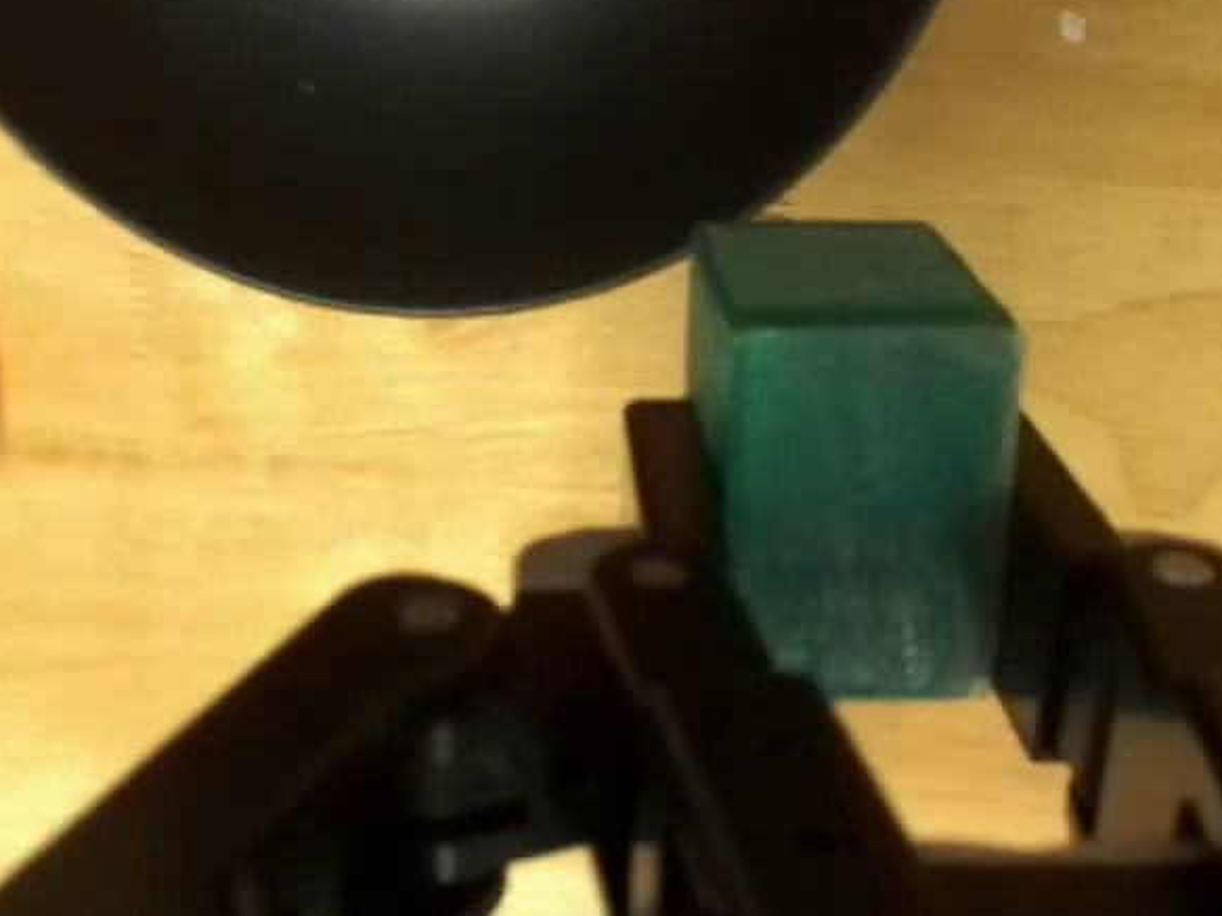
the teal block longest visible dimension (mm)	50
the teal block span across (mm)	29
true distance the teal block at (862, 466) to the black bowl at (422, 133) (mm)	161
